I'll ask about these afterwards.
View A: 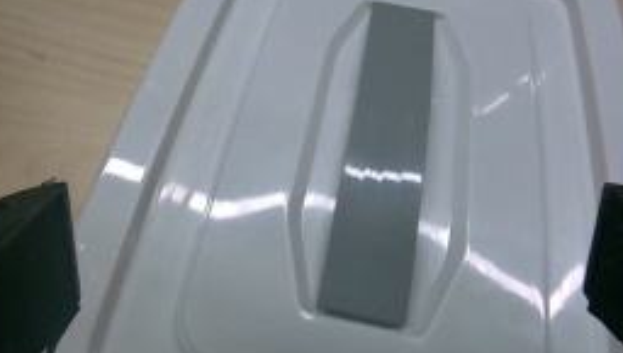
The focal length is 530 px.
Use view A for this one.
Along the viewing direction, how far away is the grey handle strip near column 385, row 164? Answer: ~0.166 metres.
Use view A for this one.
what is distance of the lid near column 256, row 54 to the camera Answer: ~0.194 metres.
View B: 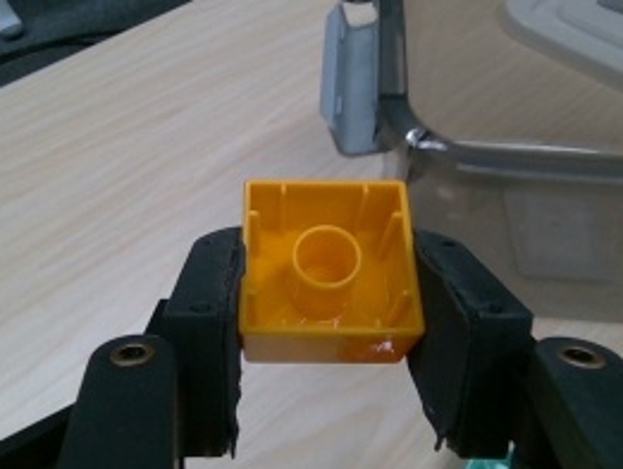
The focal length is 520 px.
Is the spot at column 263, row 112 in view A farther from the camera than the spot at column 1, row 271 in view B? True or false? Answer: False.
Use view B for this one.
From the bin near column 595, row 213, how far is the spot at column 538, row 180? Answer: ~0.037 metres.
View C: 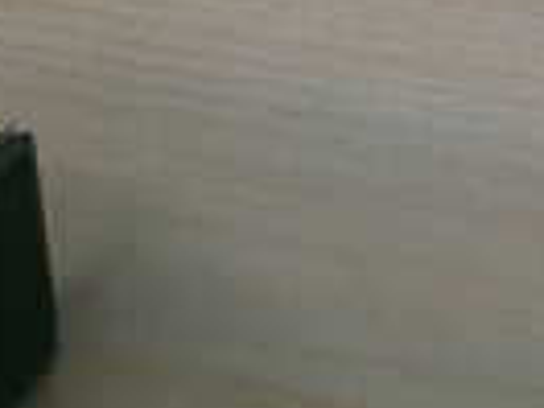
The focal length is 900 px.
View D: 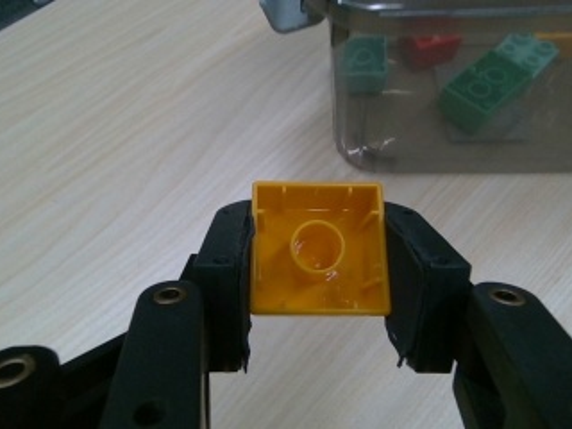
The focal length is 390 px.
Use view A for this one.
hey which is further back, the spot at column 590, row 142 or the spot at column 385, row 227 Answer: The spot at column 590, row 142.
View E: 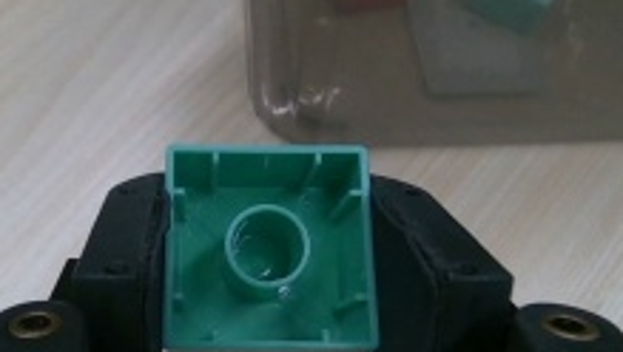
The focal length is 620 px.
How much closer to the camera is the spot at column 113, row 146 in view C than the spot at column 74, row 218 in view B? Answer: 0.205 metres.
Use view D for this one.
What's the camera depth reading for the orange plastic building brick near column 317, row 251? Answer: ~0.096 metres.
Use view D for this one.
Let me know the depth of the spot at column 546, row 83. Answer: ~0.162 metres.
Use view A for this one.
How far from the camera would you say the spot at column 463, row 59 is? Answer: ~0.195 metres.
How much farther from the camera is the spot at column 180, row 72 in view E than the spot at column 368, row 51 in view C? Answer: 0.153 metres.
